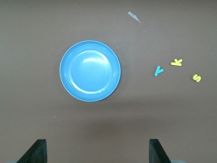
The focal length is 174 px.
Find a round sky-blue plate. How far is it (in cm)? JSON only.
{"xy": [90, 72], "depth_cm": 57.8}
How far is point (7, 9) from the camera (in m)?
0.590
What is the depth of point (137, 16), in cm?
56.8
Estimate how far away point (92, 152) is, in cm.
59.9
